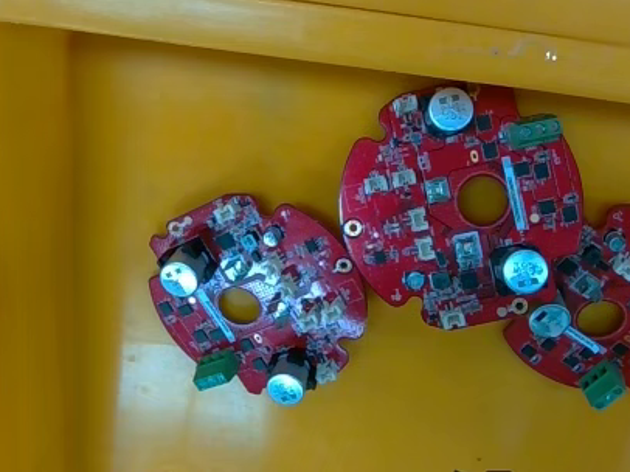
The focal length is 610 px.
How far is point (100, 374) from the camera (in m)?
0.282
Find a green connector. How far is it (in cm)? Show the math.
Pixel: (604, 384)
Edge pixels: (585, 398), (620, 372)
Size in pixels = sqrt((620 - 585)^2 + (398 - 372)^2) = 44 px
Physical size ≈ 1.9 cm
Depth = focal length * physical size / size in pixels = 610 * 1.9 / 44 = 26.3 cm
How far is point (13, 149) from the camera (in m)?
0.204
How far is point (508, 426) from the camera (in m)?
0.284
